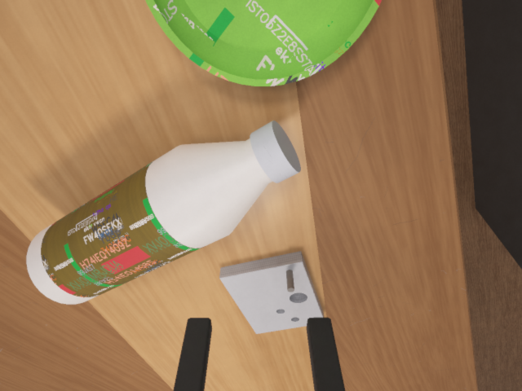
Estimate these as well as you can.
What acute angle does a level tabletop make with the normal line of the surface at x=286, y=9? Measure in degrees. 90
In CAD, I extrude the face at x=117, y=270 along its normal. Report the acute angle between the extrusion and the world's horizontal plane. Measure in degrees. 83
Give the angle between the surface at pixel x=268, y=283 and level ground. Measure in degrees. 0
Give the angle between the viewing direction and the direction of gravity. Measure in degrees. 40
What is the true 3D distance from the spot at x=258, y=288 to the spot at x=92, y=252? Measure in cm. 14.2
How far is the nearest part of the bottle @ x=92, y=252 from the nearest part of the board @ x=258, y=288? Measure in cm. 6.3
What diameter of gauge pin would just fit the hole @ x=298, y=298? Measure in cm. 1.6
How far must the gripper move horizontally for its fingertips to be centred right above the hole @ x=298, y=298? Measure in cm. 14.6
